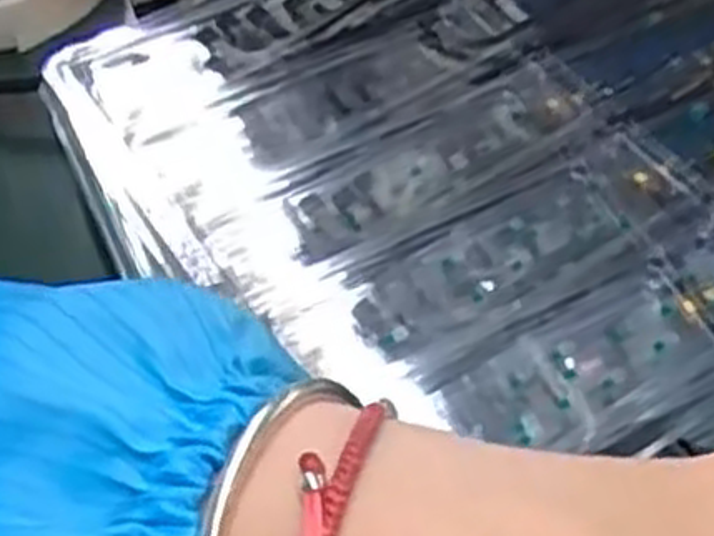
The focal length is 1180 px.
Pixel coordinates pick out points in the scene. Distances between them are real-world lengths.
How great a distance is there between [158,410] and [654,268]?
157 millimetres

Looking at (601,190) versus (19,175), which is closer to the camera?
(601,190)

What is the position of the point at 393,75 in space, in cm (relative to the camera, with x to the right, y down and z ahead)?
(1.2, -6.2, 38.1)

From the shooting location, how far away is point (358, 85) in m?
0.383

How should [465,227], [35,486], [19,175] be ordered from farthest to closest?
[19,175], [465,227], [35,486]

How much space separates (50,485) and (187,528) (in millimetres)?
27

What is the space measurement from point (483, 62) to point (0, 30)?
210 mm

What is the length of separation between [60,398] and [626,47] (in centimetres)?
23.1

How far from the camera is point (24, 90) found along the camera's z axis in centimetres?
43.6

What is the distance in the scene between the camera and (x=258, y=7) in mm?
398

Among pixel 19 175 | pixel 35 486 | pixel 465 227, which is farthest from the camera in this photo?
pixel 19 175

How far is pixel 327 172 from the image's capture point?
35.7 centimetres

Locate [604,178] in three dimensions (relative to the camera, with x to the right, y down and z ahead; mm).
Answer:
(73, -26, 339)

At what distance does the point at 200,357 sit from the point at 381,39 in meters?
0.188

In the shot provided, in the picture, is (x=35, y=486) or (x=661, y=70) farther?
(x=661, y=70)

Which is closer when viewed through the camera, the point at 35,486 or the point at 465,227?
the point at 35,486

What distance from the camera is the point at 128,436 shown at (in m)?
0.212

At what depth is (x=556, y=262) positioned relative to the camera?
0.325 metres

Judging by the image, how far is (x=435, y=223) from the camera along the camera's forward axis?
339 millimetres

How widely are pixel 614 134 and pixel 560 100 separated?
0.084 feet

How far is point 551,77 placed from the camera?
0.370 metres

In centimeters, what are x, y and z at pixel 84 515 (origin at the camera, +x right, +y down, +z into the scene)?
(-4.7, 4.3, 20.9)

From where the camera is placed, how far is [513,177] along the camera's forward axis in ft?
1.110
